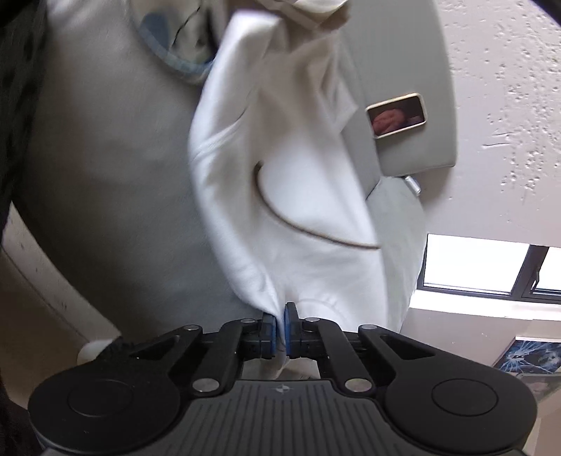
Q1. Give me the range from the camera to point column 120, row 53. I need it in inches.
A1. 3 inches

Q2. How much farther from the camera is point column 482, row 248 than point column 438, row 131? I need it in inches.
A2. 17 inches

Q3. Tell me: point column 149, row 116 or point column 399, row 246, which is nearer the camera?
A3. point column 149, row 116

